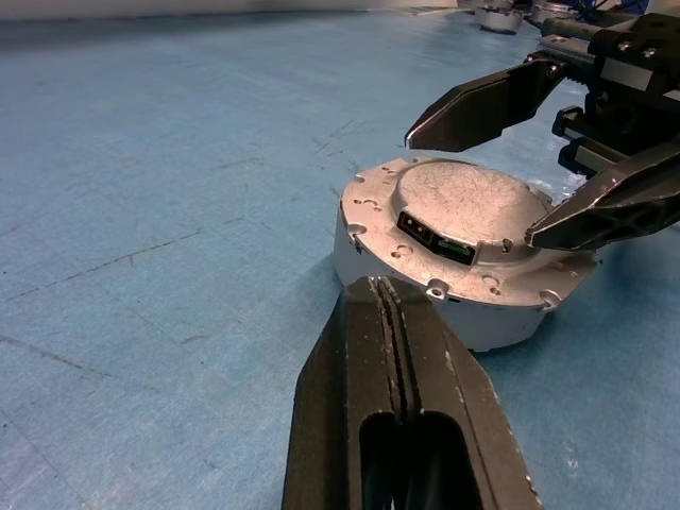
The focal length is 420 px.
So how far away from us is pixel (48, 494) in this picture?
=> Close to 10.3 cm.
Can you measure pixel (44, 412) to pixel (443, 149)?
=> About 17.3 cm apart.
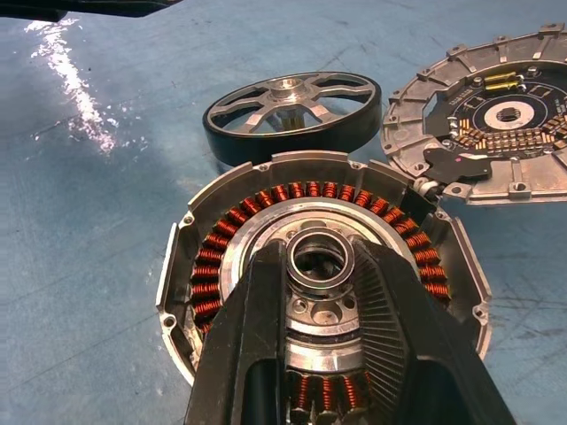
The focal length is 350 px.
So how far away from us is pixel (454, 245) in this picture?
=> Close to 11.1 cm.
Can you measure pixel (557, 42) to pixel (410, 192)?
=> About 8.9 cm apart.
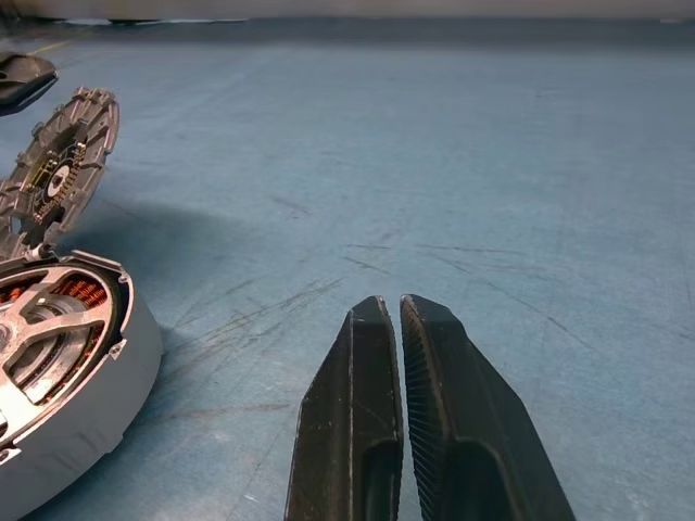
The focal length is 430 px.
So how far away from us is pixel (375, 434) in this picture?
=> Close to 6.1 cm.
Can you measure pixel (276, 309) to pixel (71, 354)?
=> About 7.6 cm apart.
